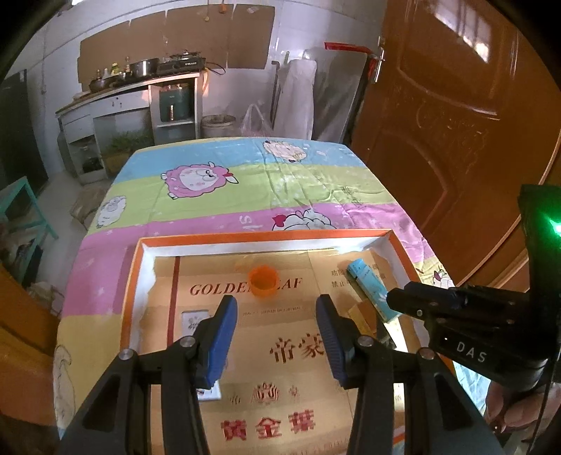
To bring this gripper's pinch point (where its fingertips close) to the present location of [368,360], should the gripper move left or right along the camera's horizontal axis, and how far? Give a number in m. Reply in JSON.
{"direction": "right", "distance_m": 0.033}

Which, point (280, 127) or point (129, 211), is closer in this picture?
point (129, 211)

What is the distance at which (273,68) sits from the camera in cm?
140.0

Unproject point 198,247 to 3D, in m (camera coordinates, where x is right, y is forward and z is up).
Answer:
(-0.084, 0.215, -0.003)

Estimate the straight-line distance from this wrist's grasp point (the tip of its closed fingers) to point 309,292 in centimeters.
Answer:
8.8

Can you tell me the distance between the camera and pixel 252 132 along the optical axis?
1075 millimetres

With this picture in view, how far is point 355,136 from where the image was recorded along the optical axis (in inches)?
36.61

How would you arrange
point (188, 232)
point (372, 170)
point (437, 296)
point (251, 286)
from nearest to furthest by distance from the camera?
1. point (437, 296)
2. point (251, 286)
3. point (188, 232)
4. point (372, 170)

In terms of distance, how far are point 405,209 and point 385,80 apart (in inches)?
21.83

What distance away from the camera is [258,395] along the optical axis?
0.142 m

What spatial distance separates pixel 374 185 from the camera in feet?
1.288

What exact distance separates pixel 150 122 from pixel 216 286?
171.4 centimetres

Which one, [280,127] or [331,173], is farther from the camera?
[280,127]

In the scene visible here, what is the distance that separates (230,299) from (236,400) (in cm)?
9.8

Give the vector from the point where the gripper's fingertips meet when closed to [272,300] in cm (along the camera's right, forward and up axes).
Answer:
(-0.5, 7.1, -1.9)

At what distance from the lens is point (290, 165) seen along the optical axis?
38.7cm

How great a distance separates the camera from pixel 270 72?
1.418m

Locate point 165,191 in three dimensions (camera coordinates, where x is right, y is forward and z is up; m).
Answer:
(-0.176, 0.296, 0.082)

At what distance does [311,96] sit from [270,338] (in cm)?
134.3

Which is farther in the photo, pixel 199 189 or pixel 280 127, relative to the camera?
pixel 280 127

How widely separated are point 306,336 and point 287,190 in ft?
0.722

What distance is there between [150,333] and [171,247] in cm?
9.2

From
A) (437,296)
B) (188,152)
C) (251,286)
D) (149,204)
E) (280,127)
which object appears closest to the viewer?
(437,296)

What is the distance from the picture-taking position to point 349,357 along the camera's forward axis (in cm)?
7.0

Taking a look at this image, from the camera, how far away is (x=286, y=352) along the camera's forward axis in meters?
0.169

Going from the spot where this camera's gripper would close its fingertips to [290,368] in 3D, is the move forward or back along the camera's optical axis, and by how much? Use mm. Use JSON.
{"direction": "forward", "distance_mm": 30}

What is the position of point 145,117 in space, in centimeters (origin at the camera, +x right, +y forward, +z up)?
(-102.7, 121.5, 98.6)
